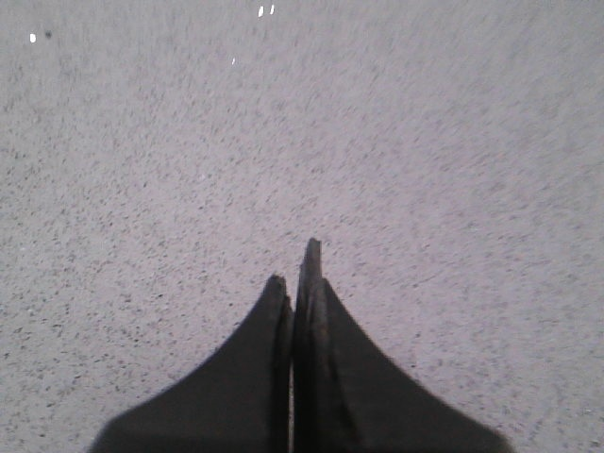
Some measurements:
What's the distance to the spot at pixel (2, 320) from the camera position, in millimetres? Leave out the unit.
290

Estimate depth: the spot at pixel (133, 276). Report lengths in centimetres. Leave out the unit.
30.7

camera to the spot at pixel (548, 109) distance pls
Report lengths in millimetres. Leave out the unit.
400

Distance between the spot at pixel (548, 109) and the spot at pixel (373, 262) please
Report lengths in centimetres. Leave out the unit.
22.1

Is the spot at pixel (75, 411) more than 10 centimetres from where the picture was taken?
Yep.

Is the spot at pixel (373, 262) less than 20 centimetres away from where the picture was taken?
Nope.

